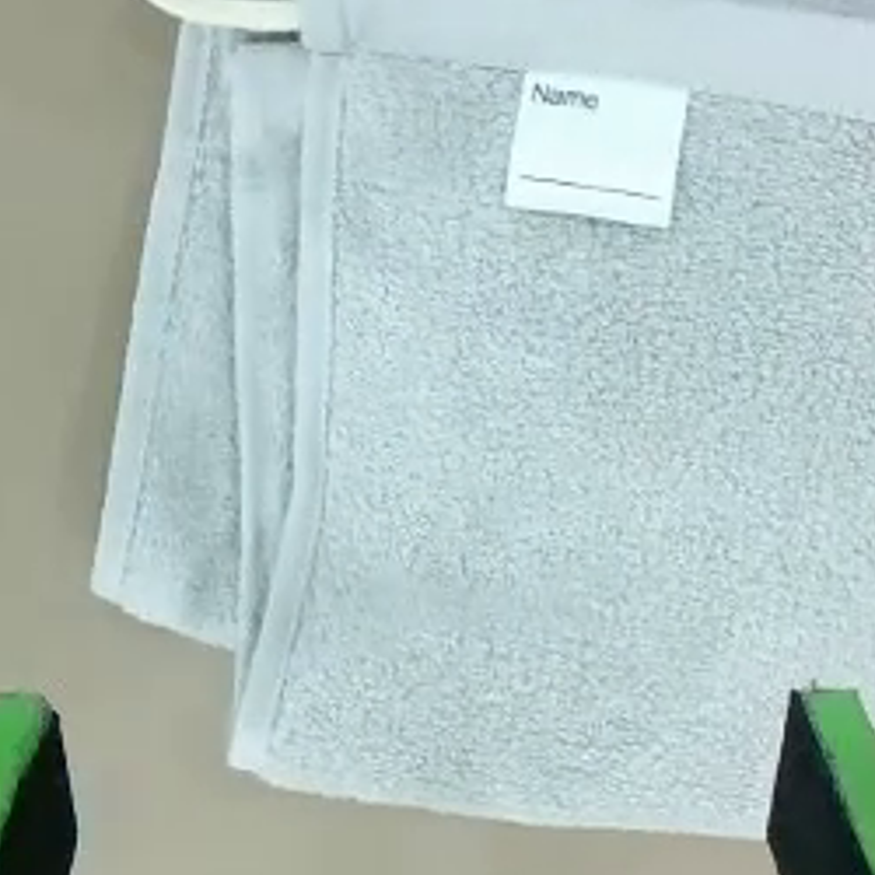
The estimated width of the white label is 3.1 cm.
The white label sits 23.5 cm from the camera.
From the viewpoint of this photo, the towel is 26.0 cm away.
